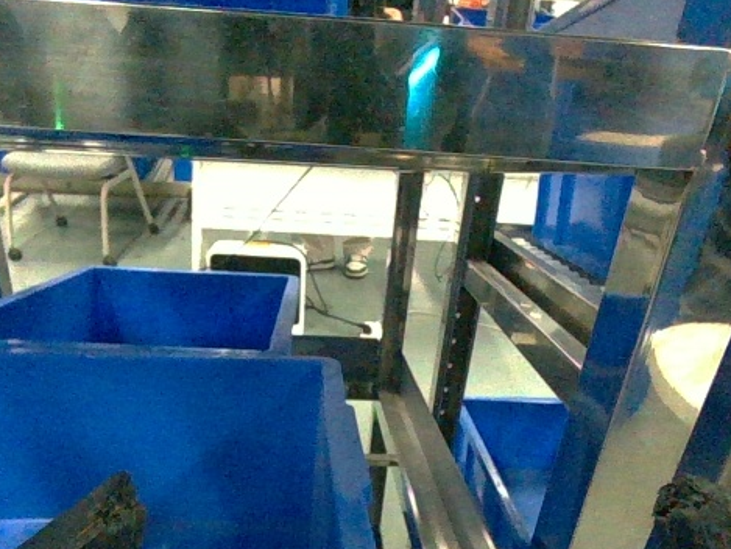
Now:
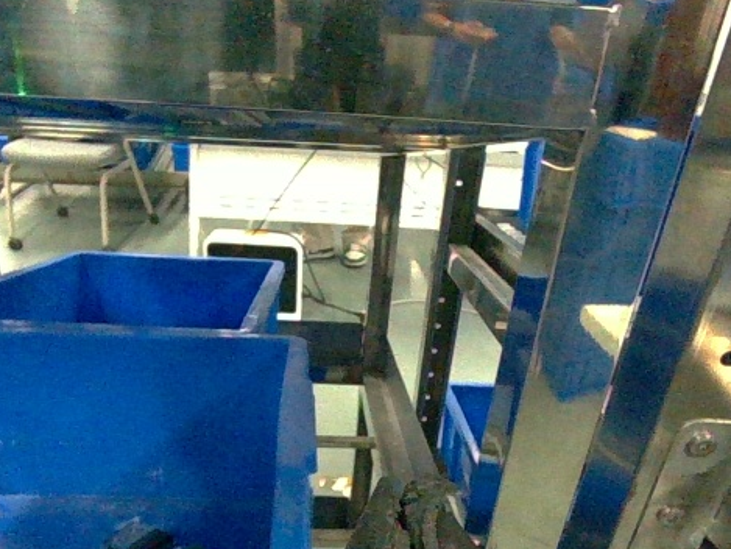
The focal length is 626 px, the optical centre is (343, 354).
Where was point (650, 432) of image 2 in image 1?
[722, 465]
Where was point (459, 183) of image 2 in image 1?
[477, 199]
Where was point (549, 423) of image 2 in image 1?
[631, 461]
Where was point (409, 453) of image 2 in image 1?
[432, 471]
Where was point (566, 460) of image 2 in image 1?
[645, 498]
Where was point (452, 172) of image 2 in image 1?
[471, 188]
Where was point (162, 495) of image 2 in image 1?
[190, 519]
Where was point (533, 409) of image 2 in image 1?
[617, 447]
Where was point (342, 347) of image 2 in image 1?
[355, 362]
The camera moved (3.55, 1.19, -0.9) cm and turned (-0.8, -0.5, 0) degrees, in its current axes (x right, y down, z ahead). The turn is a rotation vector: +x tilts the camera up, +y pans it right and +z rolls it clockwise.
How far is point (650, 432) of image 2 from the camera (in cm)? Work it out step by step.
Same point in image 1: (722, 465)
Lens distortion: small
Corrected for the turn = (722, 465) rotated by (0.8, 0.5, 0) degrees = (729, 457)
Disparity in x = 729 - 650 = 79 px
Pixels from centre = 729 - 343 = 386 px
Depth = (focal length · move right - pixels from centre · move ahead) / disparity = (626 · 3.55 - 386 · (-0.9)) / 79 = (2222.3 - (-347.4)) / 79 = 2569.7 / 79 = 32.5 cm
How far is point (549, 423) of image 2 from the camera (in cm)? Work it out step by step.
Same point in image 1: (631, 461)
Lens distortion: small
Corrected for the turn = (631, 461) rotated by (0.8, 0.5, 0) degrees = (637, 452)
Disparity in x = 637 - 549 = 88 px
Pixels from centre = 637 - 343 = 294 px
Depth = (focal length · move right - pixels from centre · move ahead) / disparity = (626 · 3.55 - 294 · (-0.9)) / 88 = (2222.3 - (-264.6)) / 88 = 2486.9 / 88 = 28.3 cm
